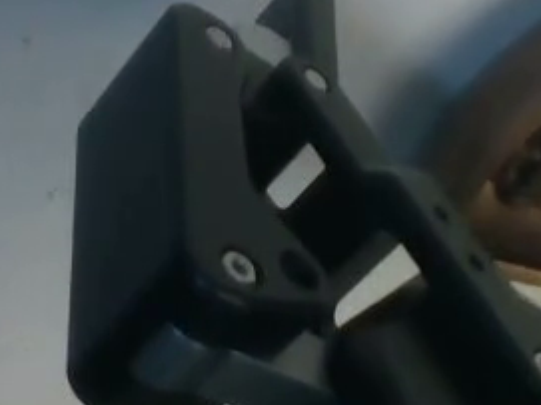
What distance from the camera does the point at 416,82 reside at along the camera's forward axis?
283 mm

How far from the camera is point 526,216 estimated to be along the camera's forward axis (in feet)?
1.01

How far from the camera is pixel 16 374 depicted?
0.33 metres

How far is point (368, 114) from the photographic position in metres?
0.29

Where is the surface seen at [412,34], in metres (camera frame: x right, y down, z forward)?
(0.032, -0.037, 0.274)

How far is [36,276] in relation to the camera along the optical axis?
0.31m

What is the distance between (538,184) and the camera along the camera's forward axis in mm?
298

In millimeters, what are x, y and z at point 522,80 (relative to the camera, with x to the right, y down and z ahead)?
(55, -27, 267)

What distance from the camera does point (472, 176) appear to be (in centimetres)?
27.2

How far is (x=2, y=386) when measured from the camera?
0.33 m

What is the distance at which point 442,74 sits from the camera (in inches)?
11.10

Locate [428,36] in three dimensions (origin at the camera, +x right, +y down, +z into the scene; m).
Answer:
(0.035, -0.037, 0.274)

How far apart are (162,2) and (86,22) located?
0.02 metres
